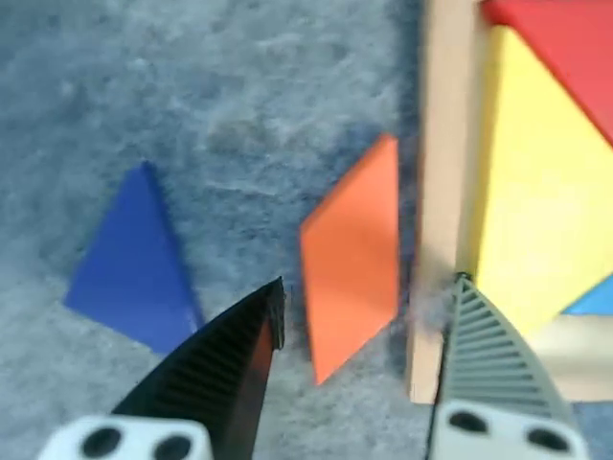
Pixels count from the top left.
**Question:** Estimate how far from the lens point (x=152, y=407) is. I need it in centimeters. Leave out the unit.
**Answer:** 8.2

**Question:** Estimate how far from the lens point (x=83, y=99) is. I need it in centimeters. Leave out the unit.
**Answer:** 10.7

**Question:** Estimate how far from the lens point (x=212, y=272) is. I need it in centimeters. Leave out the unit.
**Answer:** 12.4

**Question:** Estimate how far from the lens point (x=286, y=164) is. I need it in centimeters. Leave out the unit.
**Answer:** 11.3

**Question:** Estimate how far from the lens point (x=539, y=126) is. I need it in centimeters. Leave out the unit.
**Answer:** 10.3

**Question:** Estimate how far from the lens point (x=145, y=333) is. I need it in centimeters. Leave out the unit.
**Answer:** 13.1

